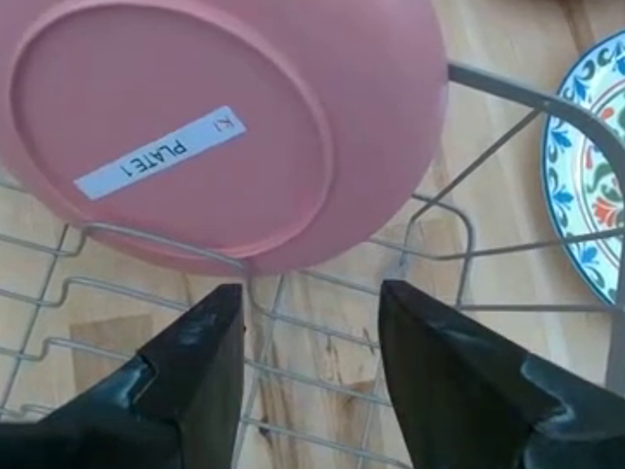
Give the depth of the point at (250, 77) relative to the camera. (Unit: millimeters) That's 172 mm.
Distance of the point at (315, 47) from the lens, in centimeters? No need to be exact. Maybe 16 cm.
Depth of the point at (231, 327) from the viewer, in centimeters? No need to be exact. About 8 cm from the camera.
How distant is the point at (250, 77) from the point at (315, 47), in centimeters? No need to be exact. That's roughly 2 cm.
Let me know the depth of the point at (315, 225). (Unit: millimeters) It's about 225 mm away.
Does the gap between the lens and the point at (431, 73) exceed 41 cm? No.
